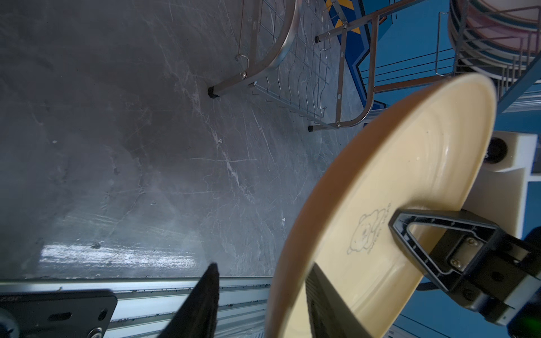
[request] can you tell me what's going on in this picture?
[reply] a robot gripper is holding a cream plate with a little cartoon animal on it over a scratched grey surface, with a metal wire rack nearby.
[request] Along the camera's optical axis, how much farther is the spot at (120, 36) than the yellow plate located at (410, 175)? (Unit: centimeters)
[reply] 6.4
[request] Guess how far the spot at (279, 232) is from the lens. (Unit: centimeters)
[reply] 44.6
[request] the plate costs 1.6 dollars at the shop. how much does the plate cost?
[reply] 1.6 dollars
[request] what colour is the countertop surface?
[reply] dark grey
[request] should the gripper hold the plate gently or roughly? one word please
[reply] gently
